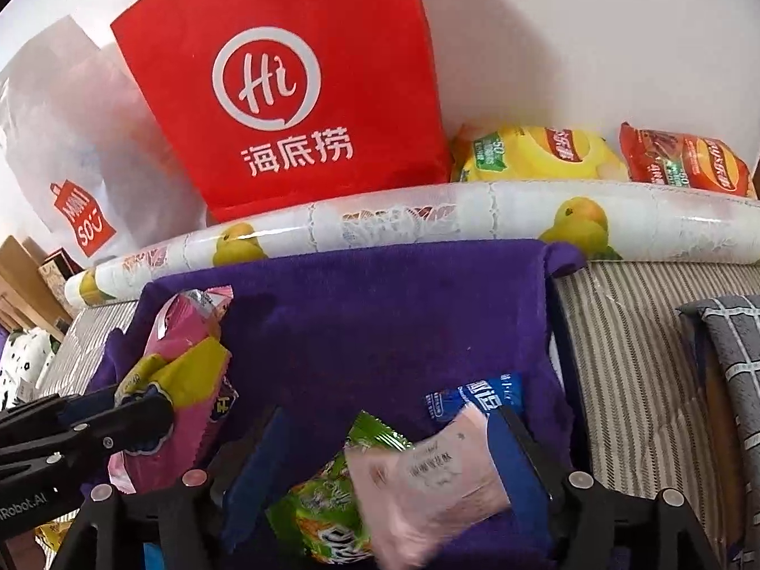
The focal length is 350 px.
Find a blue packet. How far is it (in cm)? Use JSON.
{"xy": [488, 394], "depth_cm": 16.4}
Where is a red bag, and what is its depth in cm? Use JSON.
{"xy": [283, 60], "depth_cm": 17.5}
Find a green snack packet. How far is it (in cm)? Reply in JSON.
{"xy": [317, 518], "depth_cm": 12.3}
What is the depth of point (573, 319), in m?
0.210
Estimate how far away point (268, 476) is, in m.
0.090
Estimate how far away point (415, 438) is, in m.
0.177
